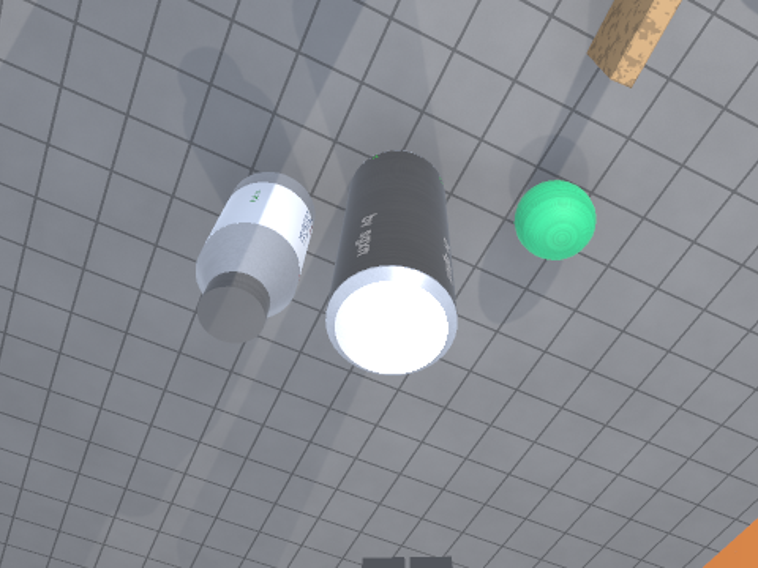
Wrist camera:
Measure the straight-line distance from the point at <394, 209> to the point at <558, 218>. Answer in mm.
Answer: 94 millimetres
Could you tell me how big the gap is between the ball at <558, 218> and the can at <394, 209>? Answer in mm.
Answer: 37 millimetres
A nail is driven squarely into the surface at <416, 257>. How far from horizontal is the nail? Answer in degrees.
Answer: 0 degrees
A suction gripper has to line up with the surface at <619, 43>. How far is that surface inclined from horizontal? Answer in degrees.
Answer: 90 degrees
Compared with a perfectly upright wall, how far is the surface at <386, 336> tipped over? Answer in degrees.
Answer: 90 degrees
